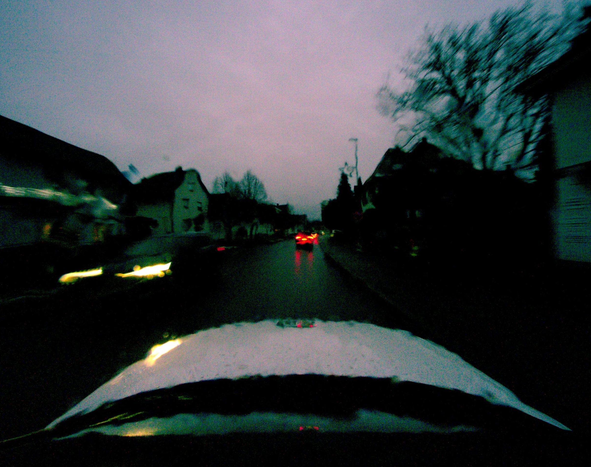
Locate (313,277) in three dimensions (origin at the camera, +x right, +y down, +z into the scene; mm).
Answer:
(599, 1499, 8058)

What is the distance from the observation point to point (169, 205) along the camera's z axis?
30000mm

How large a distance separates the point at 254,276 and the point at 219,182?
23.4m

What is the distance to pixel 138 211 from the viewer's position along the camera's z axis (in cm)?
3104

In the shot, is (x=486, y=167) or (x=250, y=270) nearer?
(x=250, y=270)

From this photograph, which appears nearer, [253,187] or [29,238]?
[29,238]

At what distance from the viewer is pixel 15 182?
12.6 m

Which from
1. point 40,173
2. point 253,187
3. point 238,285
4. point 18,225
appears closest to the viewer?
point 238,285

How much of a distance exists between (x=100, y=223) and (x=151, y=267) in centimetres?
1760

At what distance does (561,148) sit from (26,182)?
24.6 metres

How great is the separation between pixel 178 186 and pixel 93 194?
1368 cm

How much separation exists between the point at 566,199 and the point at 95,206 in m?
26.1

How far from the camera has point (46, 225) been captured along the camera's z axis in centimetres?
1415

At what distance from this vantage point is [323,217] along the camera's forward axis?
4329 centimetres

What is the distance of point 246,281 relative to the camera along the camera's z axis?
7.44 meters

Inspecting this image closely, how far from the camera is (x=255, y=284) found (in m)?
7.15

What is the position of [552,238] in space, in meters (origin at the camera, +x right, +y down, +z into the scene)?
(8.74, 0.17, 8.12)

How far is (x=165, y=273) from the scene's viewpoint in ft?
17.7

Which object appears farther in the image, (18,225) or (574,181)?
(18,225)

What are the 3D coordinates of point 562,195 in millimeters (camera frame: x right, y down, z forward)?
(8799, -1243, 7873)

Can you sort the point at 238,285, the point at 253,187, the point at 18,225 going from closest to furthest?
the point at 238,285
the point at 18,225
the point at 253,187

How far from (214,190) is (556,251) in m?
29.1

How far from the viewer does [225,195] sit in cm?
2861
